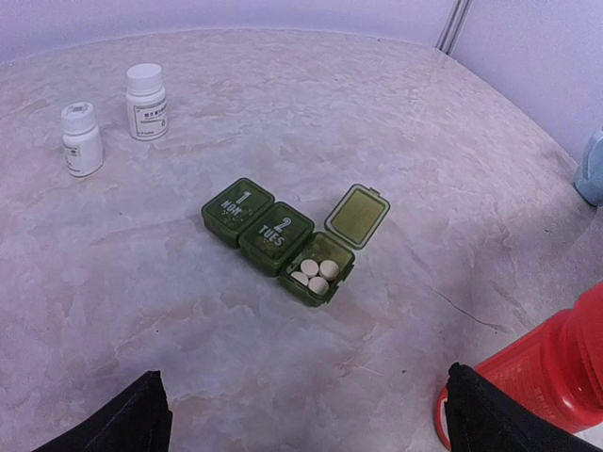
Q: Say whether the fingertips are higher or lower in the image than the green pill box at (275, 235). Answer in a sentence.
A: In the image, the fingertips appear lower than the green pill box at (275, 235).
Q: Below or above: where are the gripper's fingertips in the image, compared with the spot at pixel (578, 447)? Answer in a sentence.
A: The gripper's fingertips appear above the spot at pixel (578, 447) in the image.
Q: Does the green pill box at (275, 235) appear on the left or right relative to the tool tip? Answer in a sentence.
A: From the hand's current position, the green pill box at (275, 235) is to the left.
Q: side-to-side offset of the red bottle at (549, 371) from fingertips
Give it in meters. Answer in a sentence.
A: The arm's lateral step to align the jaws with the red bottle at (549, 371) is 0.090 meters to the right.
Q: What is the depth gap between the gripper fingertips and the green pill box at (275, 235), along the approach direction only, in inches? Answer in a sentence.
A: Along where the gripper points, the separation between its tips and the green pill box at (275, 235) is 3.9 inches.
